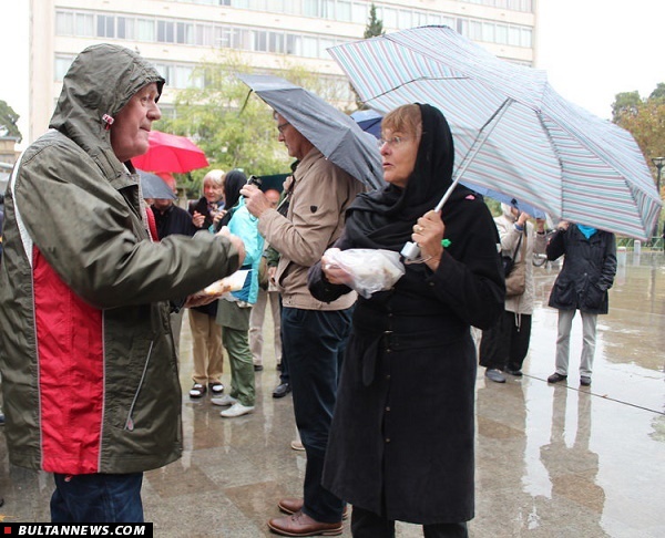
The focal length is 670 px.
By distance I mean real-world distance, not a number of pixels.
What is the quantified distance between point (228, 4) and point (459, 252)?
2104 inches

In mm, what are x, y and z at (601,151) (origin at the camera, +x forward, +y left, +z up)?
(2604, -1042, 458)

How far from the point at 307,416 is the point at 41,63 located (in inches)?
2102

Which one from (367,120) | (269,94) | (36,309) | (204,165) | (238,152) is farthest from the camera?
(238,152)

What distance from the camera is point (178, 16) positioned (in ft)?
165

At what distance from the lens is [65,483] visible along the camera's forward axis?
6.98 ft

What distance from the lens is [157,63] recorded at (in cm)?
5019

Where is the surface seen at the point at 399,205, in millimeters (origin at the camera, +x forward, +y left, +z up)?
(2752, -275, 261)

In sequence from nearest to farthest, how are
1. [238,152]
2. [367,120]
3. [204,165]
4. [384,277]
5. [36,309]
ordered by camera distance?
[36,309] < [384,277] < [367,120] < [204,165] < [238,152]

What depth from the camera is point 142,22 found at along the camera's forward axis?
163ft

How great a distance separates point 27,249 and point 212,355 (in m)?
4.65

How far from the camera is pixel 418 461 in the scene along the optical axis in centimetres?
262

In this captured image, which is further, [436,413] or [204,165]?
[204,165]

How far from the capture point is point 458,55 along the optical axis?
9.60 feet

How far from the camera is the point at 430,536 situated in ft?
8.92

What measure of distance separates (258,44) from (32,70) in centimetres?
1746

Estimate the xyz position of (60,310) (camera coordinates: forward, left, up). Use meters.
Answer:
(2.01, 0.81, -0.12)

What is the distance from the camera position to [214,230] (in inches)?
250

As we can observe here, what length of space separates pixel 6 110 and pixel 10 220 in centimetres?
8791

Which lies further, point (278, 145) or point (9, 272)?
point (278, 145)

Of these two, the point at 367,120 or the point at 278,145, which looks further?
the point at 278,145

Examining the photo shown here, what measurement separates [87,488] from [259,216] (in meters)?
1.80

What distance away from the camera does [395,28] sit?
2276 inches
